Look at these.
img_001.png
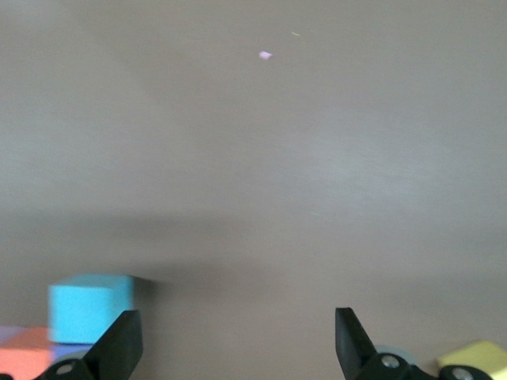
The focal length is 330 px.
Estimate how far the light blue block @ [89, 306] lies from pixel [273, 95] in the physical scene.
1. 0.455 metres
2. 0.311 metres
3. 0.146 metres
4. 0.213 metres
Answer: 2
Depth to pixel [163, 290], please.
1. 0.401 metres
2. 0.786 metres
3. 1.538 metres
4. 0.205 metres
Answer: 1
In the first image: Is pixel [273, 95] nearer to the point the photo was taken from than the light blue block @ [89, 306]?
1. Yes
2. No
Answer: 2
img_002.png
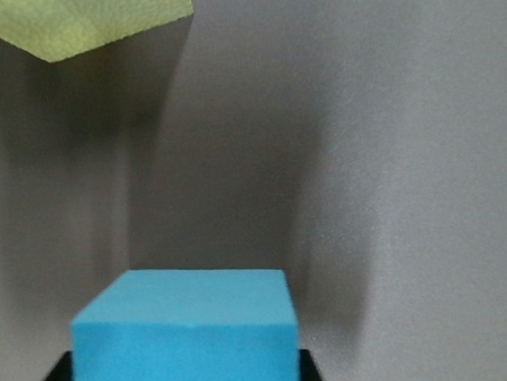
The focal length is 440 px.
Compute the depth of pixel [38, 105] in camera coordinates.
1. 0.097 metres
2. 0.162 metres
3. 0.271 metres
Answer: 2
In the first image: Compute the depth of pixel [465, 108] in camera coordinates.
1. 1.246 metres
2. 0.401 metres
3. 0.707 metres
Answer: 2
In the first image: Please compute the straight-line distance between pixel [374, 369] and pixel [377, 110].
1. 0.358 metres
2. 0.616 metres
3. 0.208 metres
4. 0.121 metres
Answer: 1
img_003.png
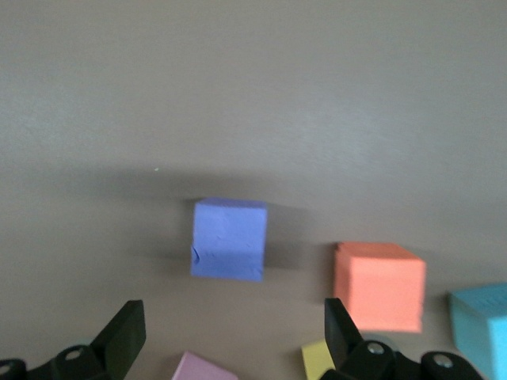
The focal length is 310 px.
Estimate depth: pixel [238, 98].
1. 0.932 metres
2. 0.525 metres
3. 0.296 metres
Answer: 3
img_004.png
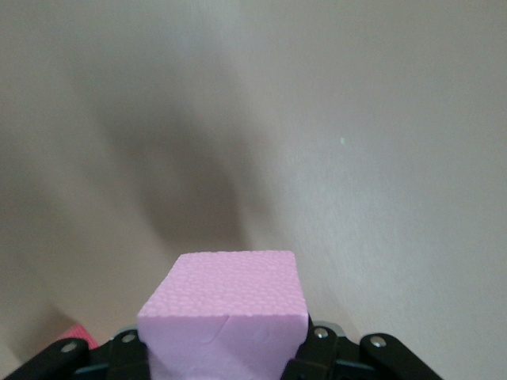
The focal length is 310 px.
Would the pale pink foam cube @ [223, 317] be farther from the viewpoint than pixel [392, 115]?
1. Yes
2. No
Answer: 2
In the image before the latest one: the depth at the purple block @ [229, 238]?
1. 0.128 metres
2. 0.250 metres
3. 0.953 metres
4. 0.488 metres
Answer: 2
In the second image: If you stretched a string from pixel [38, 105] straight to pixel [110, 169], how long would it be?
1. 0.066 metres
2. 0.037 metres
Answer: 2
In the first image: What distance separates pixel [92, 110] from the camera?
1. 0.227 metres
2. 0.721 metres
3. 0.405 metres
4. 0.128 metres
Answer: 3
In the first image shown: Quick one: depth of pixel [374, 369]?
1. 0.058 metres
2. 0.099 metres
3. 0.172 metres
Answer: 2
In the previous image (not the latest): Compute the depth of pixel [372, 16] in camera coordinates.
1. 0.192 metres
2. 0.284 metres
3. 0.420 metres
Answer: 2
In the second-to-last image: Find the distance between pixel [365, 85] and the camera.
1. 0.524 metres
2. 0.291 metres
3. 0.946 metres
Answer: 2
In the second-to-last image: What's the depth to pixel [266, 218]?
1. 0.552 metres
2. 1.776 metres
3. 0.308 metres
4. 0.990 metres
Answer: 3
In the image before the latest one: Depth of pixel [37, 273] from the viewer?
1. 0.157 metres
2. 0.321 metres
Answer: 2
